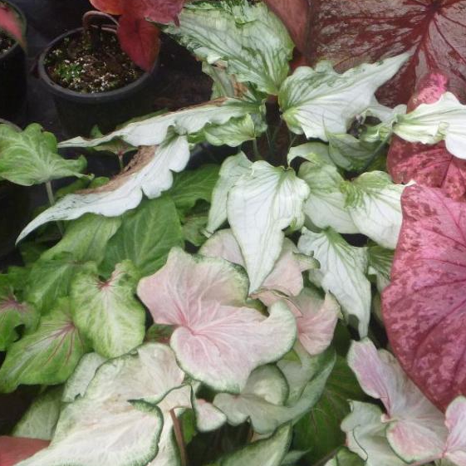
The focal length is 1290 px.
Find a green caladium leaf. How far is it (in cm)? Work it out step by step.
Location: (237, 41)
Endpoints: (179, 14), (288, 65)
Apparent size = sqrt((288 - 179)**2 + (65 - 14)**2) = 120 px
Physical size ~ 12.5 cm
Distance from the camera = focal length * physical size / apparent size = 1290 * 12.5 / 120 = 134.4 cm
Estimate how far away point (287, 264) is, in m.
1.162
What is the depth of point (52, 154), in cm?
133.0
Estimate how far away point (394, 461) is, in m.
1.123
